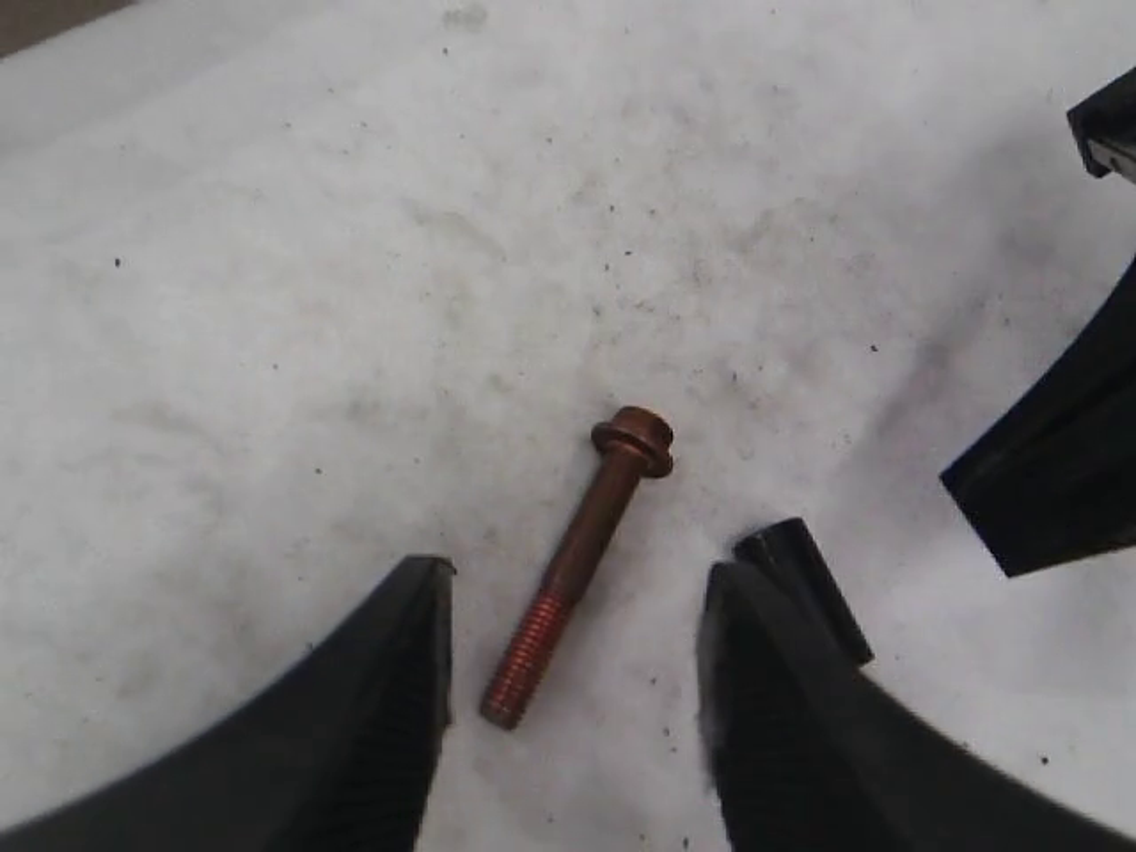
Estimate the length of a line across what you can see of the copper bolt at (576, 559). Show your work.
Actual span ≈ 7.5 cm
Edge pixels: (495, 723), (650, 412)
Span in the image = √((650 − 495)² + (723 − 412)²) = 347 px
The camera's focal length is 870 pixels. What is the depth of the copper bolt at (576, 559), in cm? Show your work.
Distance from the camera = focal length × actual span / span in the image = 870 × 7.5 / 347 = 18.8 cm
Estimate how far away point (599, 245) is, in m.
0.239
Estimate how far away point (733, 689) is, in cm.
10.1
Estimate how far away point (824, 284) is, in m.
0.254
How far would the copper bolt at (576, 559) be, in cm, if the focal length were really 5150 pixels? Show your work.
Distance from the camera = focal length × actual span / span in the image = 5150 × 7.5 / 347 = 111.3 cm
